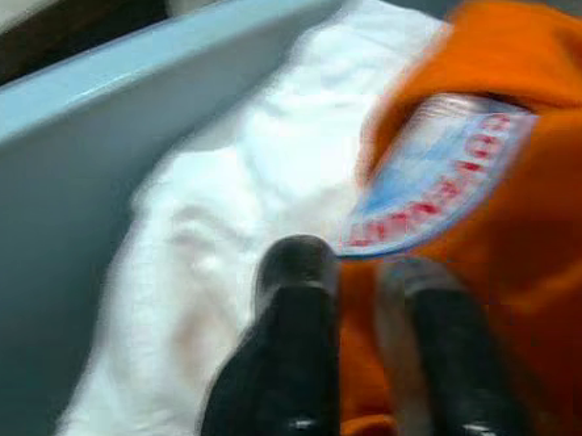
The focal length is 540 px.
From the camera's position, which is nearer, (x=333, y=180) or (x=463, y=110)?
(x=463, y=110)

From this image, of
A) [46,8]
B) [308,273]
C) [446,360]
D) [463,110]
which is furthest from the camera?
[46,8]

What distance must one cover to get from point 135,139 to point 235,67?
5.5 centimetres

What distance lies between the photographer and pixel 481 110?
129mm

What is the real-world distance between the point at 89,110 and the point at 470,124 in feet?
0.466

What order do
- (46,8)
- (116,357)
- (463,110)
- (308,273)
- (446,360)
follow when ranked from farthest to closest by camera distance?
(46,8) → (116,357) → (463,110) → (308,273) → (446,360)

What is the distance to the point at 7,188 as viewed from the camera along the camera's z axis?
7.63 inches

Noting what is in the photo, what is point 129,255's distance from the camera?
184 millimetres

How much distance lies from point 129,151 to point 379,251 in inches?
5.35

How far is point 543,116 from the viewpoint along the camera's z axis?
105 millimetres

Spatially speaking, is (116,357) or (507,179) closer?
(507,179)

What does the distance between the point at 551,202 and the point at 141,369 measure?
13.0 cm

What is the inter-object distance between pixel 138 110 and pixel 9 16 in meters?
0.529

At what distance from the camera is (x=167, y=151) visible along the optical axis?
229 millimetres

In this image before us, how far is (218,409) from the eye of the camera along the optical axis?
63 millimetres

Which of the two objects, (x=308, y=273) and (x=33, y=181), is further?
(x=33, y=181)

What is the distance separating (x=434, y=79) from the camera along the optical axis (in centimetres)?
14.6

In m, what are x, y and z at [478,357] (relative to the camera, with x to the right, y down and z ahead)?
(0.023, 0.017, 0.062)

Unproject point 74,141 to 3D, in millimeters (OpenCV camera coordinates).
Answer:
(-80, -28, 202)

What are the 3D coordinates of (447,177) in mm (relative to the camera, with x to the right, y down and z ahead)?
(35, -9, 116)

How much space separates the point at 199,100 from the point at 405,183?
0.131m

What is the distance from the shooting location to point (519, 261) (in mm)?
112

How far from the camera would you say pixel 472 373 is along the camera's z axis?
2.36 inches
